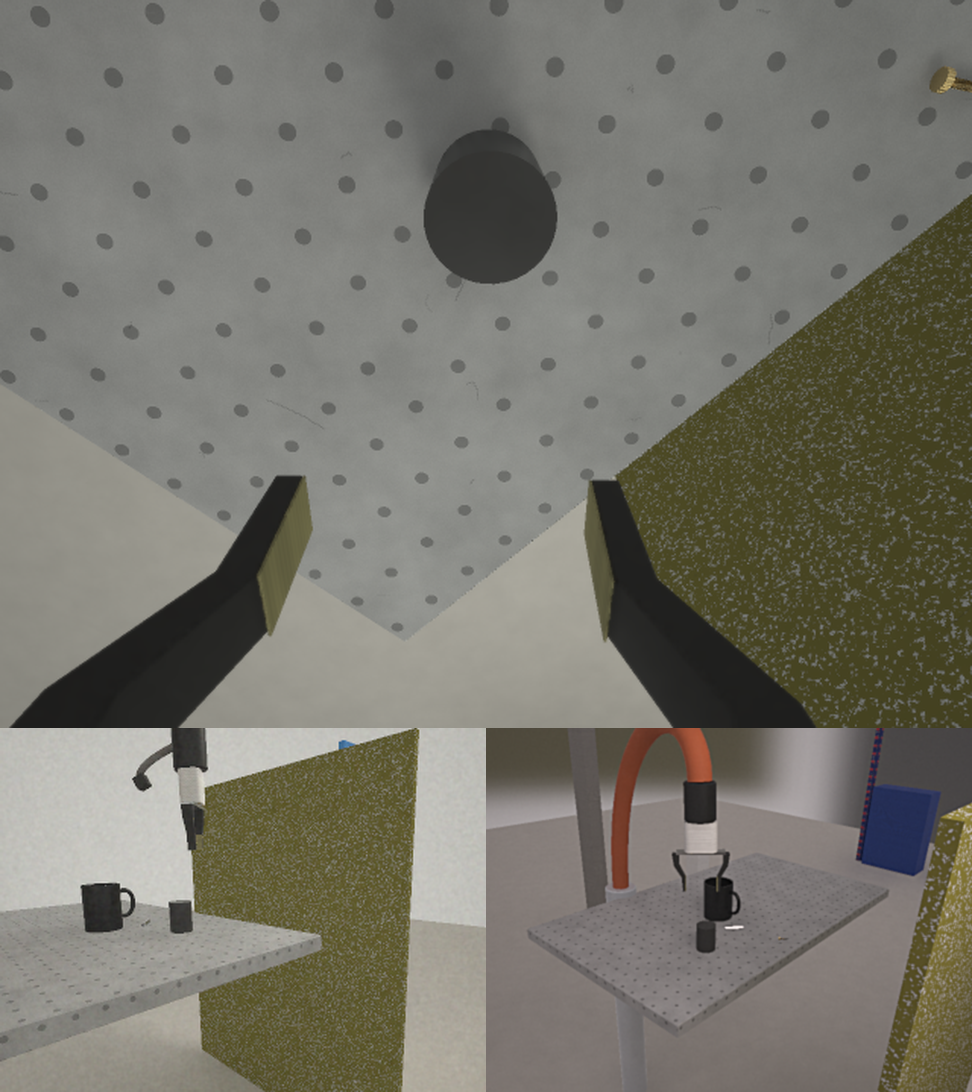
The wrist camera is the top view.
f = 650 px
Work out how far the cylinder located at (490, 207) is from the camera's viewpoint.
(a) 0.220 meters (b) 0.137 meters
a
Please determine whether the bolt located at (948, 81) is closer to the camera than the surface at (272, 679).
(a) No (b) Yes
b
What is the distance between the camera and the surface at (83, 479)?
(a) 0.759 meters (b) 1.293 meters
b
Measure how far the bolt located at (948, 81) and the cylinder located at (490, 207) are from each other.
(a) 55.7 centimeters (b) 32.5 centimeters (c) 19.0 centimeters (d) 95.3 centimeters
c
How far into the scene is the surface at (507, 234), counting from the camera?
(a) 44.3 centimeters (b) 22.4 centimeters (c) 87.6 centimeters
b
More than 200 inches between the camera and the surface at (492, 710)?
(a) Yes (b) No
b
